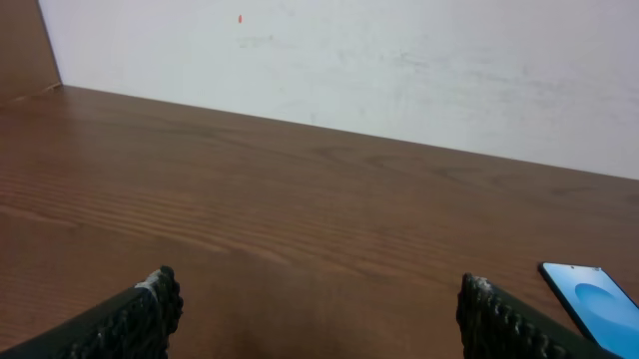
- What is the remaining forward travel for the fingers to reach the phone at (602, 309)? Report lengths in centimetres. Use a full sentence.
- The approach-axis offset between the TCP and the phone at (602, 309) is 15.6 centimetres.
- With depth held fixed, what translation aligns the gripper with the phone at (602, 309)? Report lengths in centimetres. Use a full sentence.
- The in-plane displacement between the gripper axis and the phone at (602, 309) amounts to 27.4 centimetres right and 18.0 centimetres down.
